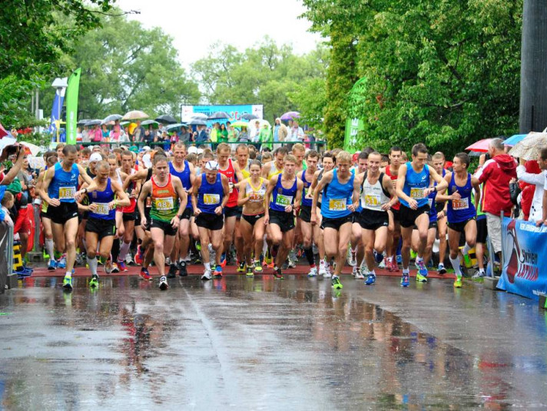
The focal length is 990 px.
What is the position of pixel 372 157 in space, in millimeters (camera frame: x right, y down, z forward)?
(1532, -739, 15198)

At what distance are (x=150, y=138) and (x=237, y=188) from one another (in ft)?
56.2

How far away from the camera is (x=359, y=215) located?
15.7m

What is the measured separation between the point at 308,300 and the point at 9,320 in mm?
3985

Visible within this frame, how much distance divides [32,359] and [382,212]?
27.0 ft

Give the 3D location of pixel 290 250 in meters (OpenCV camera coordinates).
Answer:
(0.31, 0.80, 17.67)

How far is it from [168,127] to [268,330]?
30.6 metres

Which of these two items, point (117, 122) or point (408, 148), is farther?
point (117, 122)

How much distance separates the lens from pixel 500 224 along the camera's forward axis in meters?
16.0

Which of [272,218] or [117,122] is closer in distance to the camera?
[272,218]

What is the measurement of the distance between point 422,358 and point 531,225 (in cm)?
534

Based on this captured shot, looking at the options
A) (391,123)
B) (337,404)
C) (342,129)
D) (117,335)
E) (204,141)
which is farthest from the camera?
(342,129)

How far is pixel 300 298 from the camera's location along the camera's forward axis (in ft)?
43.3

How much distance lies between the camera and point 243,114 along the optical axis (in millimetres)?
59943

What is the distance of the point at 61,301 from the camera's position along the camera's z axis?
12.6 m

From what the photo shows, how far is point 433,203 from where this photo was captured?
53.9ft

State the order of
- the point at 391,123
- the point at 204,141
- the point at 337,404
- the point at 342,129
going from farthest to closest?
the point at 342,129 → the point at 204,141 → the point at 391,123 → the point at 337,404

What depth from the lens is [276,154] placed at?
1747 centimetres

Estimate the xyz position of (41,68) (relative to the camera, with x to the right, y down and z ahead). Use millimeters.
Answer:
(-4417, -2600, 18842)

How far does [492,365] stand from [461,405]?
1694 mm

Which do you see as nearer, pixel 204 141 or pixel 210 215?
pixel 210 215

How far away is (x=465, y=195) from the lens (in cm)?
1590

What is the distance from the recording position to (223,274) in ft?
55.7
